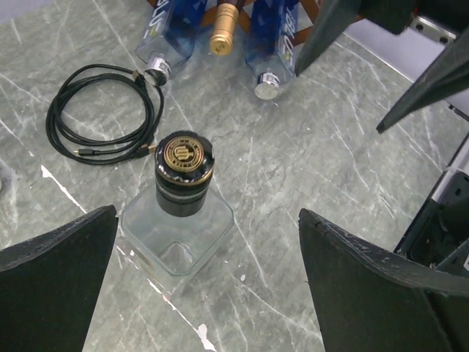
Tell me the distance from the camera to the gold-foil bottle at <221, 36>.
about 383 mm
width check, the smaller gold label at <185, 148> vs 30 mm: is it wider
no
Compute the depth of the smaller gold label at <185, 148> in camera coordinates.
about 149 mm
